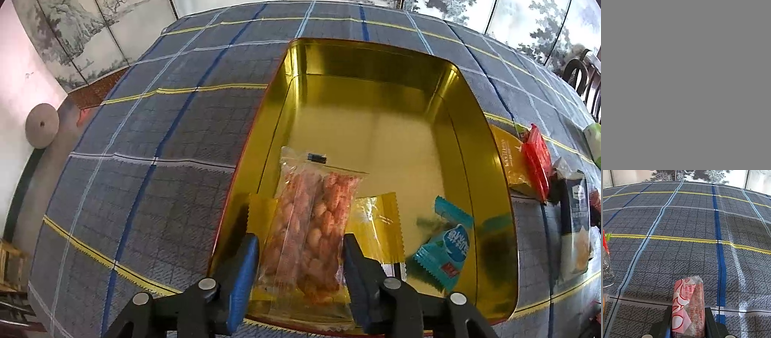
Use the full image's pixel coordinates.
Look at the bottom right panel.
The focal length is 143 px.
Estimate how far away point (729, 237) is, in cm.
20.8
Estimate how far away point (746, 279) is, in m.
0.154
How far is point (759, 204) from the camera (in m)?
0.331
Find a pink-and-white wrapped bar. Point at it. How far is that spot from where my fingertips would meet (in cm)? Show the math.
Where the fingertips would meet: at (689, 312), depth ≈ 12.9 cm
Pink-and-white wrapped bar: at (688, 310), depth ≈ 9.9 cm
Ahead = object depth - fingertip depth = 9.9 - 12.9 = -3.0 cm
Right of the fingertips ≈ -0.1 cm
Down from the fingertips ≈ -1.0 cm
Total distance = sqrt(ahead^2 + right^2 + down^2) = sqrt((-3.0)^2 + (-0.1)^2 + (-1.0)^2) = 3.2 cm
